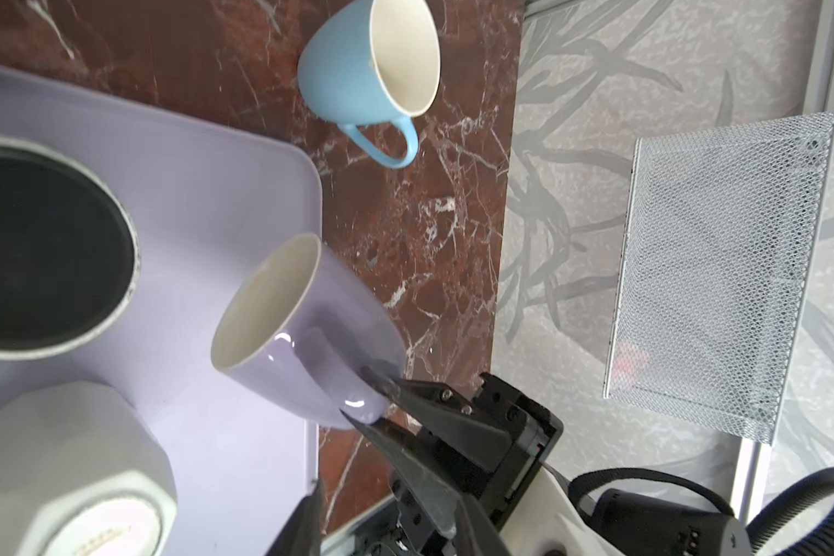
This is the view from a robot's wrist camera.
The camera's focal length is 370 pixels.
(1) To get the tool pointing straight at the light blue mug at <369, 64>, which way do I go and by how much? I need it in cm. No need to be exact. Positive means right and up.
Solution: -1, 11
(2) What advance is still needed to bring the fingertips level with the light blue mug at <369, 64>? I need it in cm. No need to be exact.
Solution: 24
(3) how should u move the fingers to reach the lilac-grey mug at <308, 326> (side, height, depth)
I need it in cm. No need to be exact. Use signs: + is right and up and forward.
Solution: -4, 0, 9
